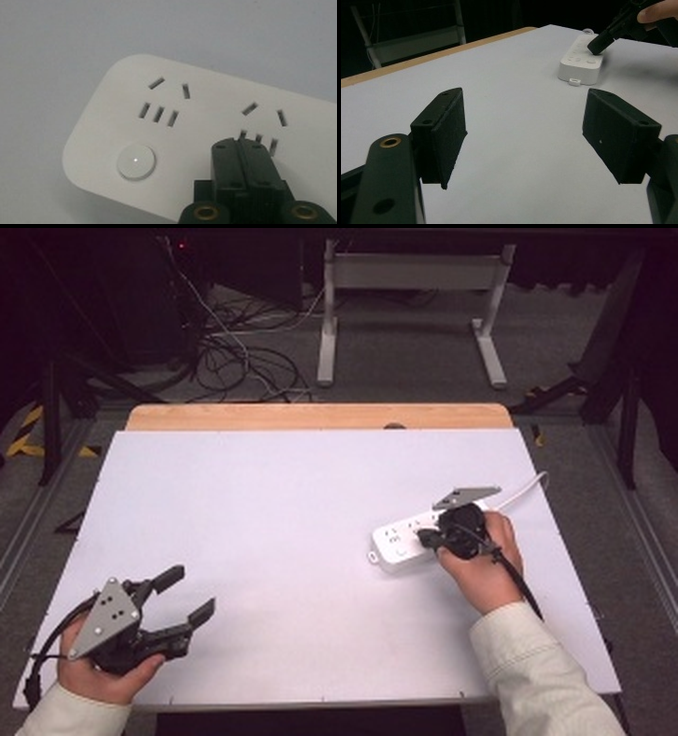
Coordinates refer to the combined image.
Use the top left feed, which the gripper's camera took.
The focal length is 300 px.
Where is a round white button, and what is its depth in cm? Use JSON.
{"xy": [138, 162], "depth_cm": 11.3}
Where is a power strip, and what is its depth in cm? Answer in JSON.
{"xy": [201, 118], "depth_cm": 12.3}
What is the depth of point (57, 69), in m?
0.172
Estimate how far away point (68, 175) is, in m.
0.113
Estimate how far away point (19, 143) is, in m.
0.152
